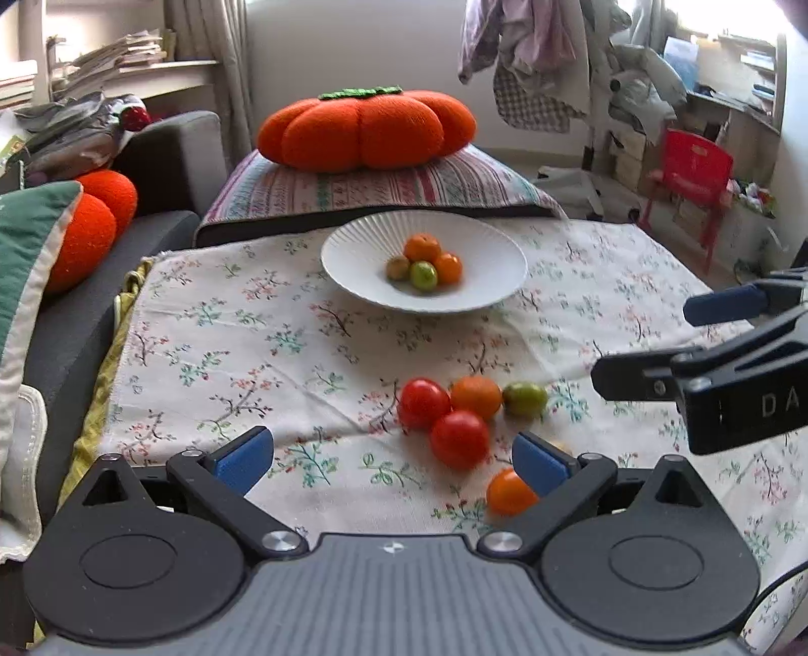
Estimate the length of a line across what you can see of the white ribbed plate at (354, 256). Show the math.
Physical span ≈ 20.9 cm
Edge pixels: (321, 253), (527, 270)
Span in the image = √((527 - 321)² + (270 - 253)²) = 207 px
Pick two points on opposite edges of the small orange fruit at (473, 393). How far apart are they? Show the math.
Physical span ≈ 3.8 cm
Edge pixels: (452, 386), (501, 404)
Span in the image = √((501 - 452)² + (404 - 386)²) = 52 px
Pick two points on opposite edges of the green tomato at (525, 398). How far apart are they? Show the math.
Physical span ≈ 2.6 cm
Edge pixels: (525, 382), (525, 417)
Span in the image = 417 - 382 = 35 px
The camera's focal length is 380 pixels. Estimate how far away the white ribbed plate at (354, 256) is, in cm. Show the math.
Depth = focal length × physical span / span in the image = 380 × 20.9 / 207 = 38.4 cm
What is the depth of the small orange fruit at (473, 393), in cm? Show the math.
Depth = focal length × physical span / span in the image = 380 × 3.8 / 52 = 27.8 cm
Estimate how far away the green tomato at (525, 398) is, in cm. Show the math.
Depth = focal length × physical span / span in the image = 380 × 2.6 / 35 = 28.2 cm
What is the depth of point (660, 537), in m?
0.05
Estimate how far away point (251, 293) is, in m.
0.39
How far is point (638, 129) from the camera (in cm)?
103.7
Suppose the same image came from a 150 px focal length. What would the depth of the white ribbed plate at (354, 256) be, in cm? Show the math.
Depth = focal length × physical span / span in the image = 150 × 20.9 / 207 = 15.1 cm
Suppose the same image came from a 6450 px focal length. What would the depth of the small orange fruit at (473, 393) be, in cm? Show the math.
Depth = focal length × physical span / span in the image = 6450 × 3.8 / 52 = 471.3 cm
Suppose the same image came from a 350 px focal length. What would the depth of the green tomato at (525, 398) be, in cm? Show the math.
Depth = focal length × physical span / span in the image = 350 × 2.6 / 35 = 26.0 cm
